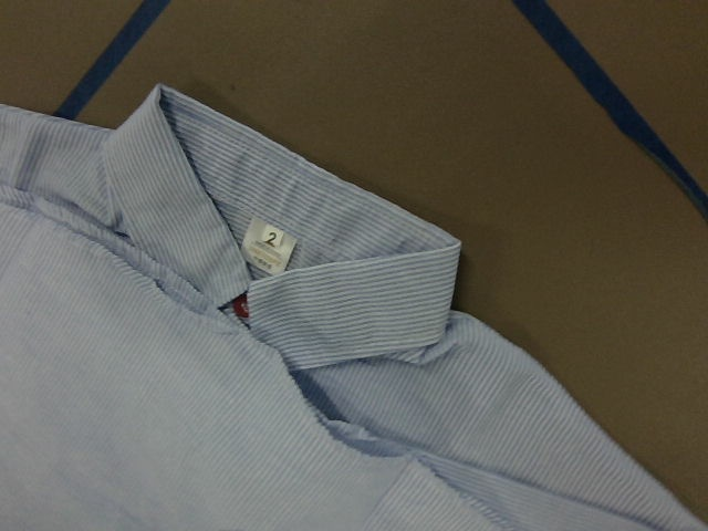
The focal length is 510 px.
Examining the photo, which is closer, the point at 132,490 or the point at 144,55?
the point at 144,55

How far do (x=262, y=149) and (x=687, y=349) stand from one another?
0.716 feet

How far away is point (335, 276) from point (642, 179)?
0.14m

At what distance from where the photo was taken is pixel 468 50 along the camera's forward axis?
22.7cm

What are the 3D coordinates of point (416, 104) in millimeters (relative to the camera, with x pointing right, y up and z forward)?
(28, 73, 235)

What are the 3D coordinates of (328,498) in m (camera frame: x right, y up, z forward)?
(-0.014, -0.118, 0.258)

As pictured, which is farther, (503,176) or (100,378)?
(100,378)

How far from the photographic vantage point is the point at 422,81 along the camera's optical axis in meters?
0.23

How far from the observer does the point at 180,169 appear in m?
0.25

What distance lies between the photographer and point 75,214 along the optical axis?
0.27 m

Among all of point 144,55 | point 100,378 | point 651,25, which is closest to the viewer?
point 651,25

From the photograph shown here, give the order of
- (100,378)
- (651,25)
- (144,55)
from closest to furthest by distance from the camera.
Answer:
(651,25), (144,55), (100,378)

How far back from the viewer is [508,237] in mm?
240

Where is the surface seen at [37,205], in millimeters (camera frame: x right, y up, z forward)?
(-171, 32, 274)

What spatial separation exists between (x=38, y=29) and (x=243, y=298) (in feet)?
0.57

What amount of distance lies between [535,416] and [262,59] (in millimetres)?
212

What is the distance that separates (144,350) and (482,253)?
18.0 cm

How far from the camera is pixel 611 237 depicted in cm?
23.1

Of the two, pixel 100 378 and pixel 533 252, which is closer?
pixel 533 252

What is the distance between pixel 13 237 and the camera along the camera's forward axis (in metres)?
0.28

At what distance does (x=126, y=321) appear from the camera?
0.877ft

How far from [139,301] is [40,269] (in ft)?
0.20

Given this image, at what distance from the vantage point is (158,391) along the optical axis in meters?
0.27
